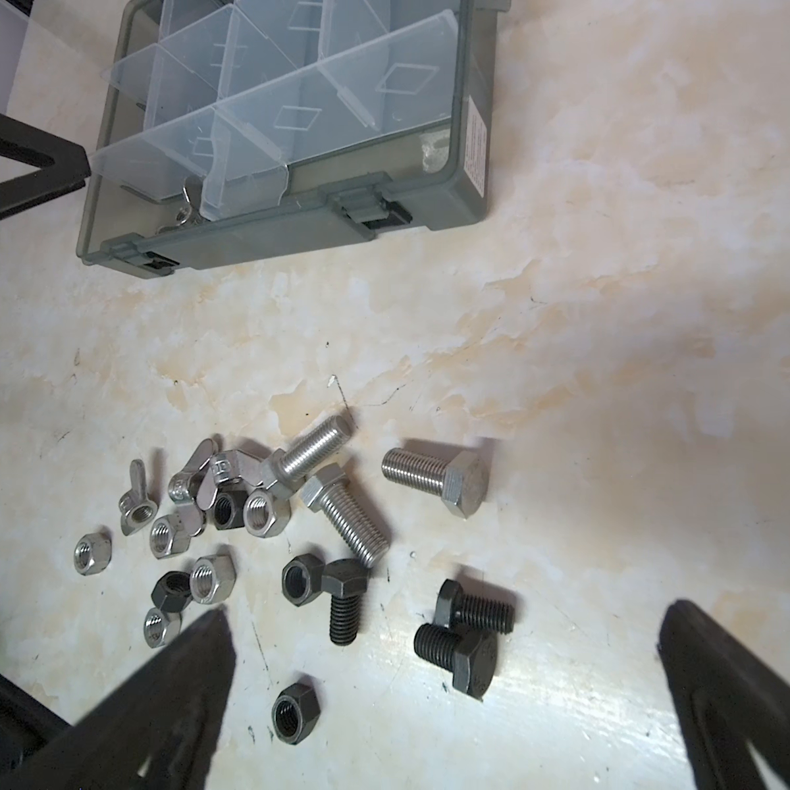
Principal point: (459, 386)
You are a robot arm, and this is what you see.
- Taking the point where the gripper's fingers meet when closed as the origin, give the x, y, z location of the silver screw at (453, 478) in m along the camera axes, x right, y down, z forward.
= (0.003, -0.009, 0.095)
